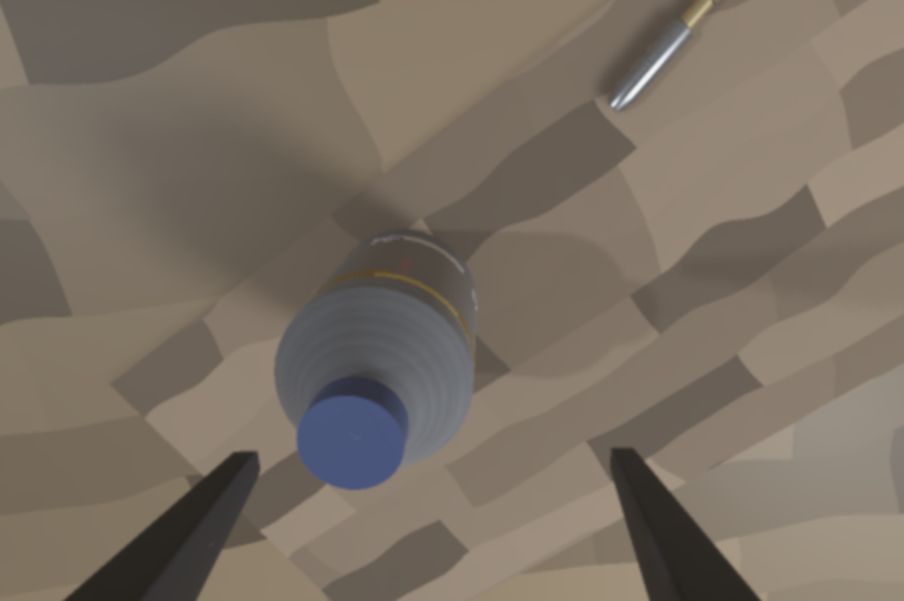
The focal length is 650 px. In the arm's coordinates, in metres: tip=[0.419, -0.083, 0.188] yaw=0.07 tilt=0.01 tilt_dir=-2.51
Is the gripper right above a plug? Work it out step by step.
Plug: at (664, 47)
Going straight down, the gripper lands at: (463, 256)
Error right in the picture ≈ 0.080 m
Error up in the picture ≈ 0.084 m
Picture right, in the arm's axes = (cos(yaw), sin(yaw)) = (cos(0.07), sin(0.07)) = (0.998, 0.070)
Picture up, in the arm's axes = (-sin(yaw), cos(yaw)) = (-0.070, 0.998)
Move = error right · picture right + error up · picture up = 0.080 · (0.998, 0.070) + 0.084 · (-0.070, 0.998) = (0.074, 0.089) m
Goal = tip + move = (0.419, -0.083) + (0.074, 0.089) = (0.493, 0.006) m
Distance to move = √(0.074² + 0.089²) = 0.116 m
Lined up (within 0.02 m)? 0.116 ≥ 0.02, so no
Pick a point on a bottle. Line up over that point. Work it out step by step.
Bottle: at (380, 360)
Going straight down, the gripper lands at: (463, 256)
Error right in the picture ≈ -0.021 m
Error up in the picture ≈ -0.005 m
Picture right, in the arm's axes = (cos(yaw), sin(yaw)) = (cos(0.07), sin(0.07)) = (0.998, 0.070)
Picture up, in the arm's axes = (-sin(yaw), cos(yaw)) = (-0.070, 0.998)
Move = error right · picture right + error up · picture up = -0.021 · (0.998, 0.070) + (-0.005) · (-0.070, 0.998) = (-0.021, -0.006) m
Goal = tip + move = (0.419, -0.083) + (-0.021, -0.006) = (0.398, -0.089) m
Distance to move = √((-0.021)² + (-0.006)²) = 0.022 m
Lined up already (within 0.02 m)? 0.022 ≥ 0.02, so no
